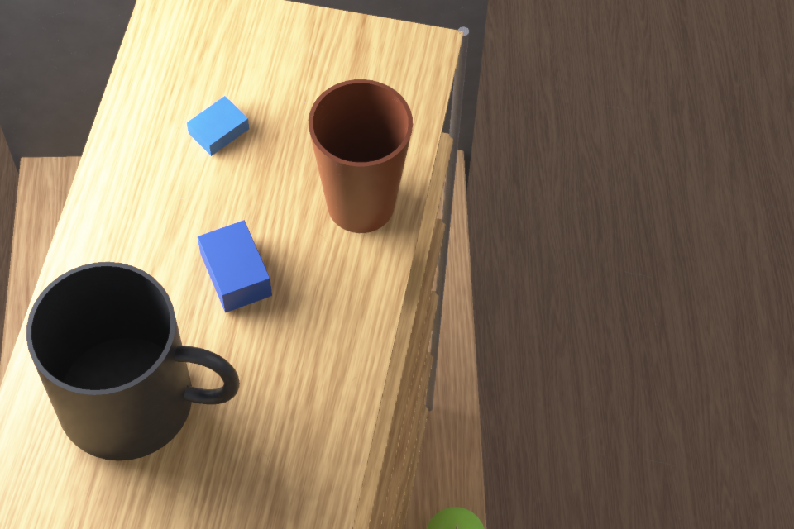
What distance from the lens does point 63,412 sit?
0.962 m

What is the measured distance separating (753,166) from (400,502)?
170.6cm

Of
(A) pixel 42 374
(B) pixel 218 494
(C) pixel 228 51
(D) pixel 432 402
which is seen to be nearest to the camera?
(A) pixel 42 374

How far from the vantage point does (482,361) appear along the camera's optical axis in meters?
2.871

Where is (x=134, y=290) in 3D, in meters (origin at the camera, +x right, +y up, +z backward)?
(-0.164, -0.016, -0.979)

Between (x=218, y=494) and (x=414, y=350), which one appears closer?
(x=218, y=494)

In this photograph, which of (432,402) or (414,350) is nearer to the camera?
(414,350)

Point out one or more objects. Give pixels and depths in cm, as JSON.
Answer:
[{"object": "cup", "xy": [361, 136], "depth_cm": 107.2}, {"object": "block", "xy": [217, 126], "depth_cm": 111.4}]

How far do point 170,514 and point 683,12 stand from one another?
2.487 meters

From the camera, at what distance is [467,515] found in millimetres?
1682

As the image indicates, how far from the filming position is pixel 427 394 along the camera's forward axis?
176.3 cm

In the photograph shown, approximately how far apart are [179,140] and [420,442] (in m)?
0.734

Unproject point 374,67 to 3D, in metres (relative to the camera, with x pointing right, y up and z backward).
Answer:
(-0.017, 0.146, -1.158)

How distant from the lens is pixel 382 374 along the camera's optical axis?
1039 millimetres

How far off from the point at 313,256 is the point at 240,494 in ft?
0.586

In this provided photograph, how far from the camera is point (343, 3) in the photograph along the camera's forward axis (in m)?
1.703

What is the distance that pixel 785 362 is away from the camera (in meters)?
2.882

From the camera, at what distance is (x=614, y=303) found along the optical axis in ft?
9.624
